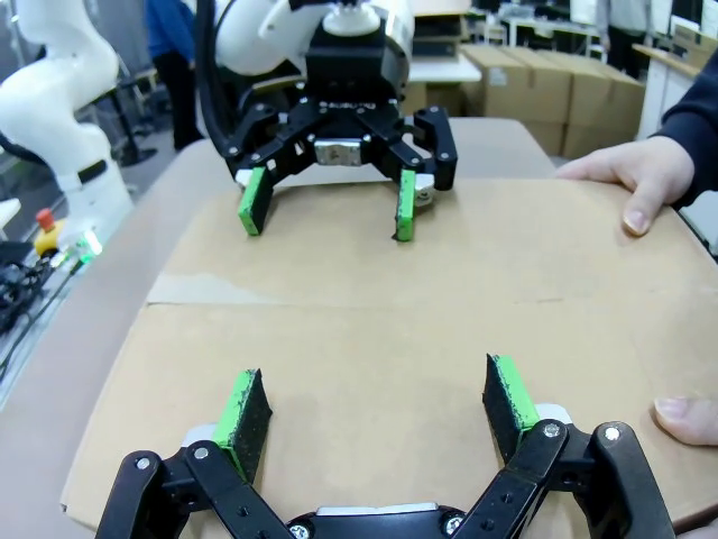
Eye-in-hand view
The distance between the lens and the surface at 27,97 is 0.40 meters.
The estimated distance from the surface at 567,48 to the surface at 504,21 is 0.82 meters.
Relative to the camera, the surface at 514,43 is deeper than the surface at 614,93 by 1.65 meters.
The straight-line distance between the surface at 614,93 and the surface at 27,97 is 2.70 meters.
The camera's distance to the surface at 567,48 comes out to 3.73 meters.
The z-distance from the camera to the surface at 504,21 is 3.65 meters.
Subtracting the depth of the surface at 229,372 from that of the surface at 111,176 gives 0.42 meters.
